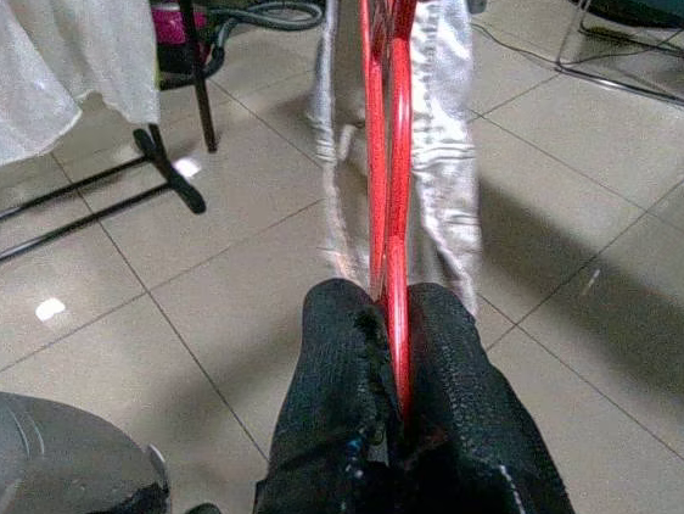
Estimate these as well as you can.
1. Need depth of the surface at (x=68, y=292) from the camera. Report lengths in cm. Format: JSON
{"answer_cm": 101.1}
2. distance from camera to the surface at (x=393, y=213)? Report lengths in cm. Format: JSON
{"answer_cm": 8.5}
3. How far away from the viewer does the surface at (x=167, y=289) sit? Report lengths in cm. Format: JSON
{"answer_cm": 101.6}
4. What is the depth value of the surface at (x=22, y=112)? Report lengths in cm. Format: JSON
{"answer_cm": 104.4}
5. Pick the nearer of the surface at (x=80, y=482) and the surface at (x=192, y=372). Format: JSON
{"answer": "surface at (x=80, y=482)"}
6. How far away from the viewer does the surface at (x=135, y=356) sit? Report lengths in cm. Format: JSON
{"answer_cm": 91.7}
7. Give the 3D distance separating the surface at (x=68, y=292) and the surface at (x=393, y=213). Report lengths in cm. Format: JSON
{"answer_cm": 109.0}
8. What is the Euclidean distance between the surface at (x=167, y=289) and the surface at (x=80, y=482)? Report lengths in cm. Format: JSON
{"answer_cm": 66.4}
